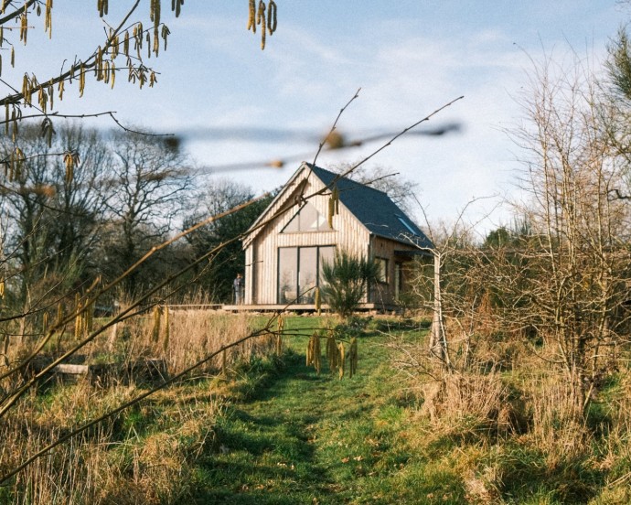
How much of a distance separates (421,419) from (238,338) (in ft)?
15.6

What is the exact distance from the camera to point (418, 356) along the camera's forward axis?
8.75 meters

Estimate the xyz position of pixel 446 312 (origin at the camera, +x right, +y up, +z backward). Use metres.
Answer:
(1.78, -0.81, -9.41)

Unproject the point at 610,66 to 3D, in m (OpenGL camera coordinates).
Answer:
(6.23, 3.93, -14.64)

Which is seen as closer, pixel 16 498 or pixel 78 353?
pixel 16 498

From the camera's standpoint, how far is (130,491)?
575cm

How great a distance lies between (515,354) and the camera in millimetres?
10406

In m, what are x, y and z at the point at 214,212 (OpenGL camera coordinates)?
(-5.27, 2.07, -36.12)

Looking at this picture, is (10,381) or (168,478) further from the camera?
(10,381)

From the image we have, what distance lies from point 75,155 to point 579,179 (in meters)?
6.38

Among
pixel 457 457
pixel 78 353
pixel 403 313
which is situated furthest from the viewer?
pixel 403 313

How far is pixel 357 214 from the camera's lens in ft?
79.4

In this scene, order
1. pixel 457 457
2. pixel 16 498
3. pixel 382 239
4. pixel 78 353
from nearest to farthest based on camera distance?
pixel 16 498 → pixel 457 457 → pixel 78 353 → pixel 382 239

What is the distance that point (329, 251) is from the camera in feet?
79.3

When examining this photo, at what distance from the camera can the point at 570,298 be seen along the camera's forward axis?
7617mm

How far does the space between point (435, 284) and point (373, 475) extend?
2825 millimetres

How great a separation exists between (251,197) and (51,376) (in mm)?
24081

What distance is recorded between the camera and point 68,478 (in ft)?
18.9

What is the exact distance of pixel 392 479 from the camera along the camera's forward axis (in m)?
6.73

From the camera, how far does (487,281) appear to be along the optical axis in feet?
26.9

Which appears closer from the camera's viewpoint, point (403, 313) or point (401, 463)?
point (401, 463)

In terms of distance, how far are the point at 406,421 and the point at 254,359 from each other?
4.03 metres

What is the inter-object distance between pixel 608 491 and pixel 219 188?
3036 centimetres
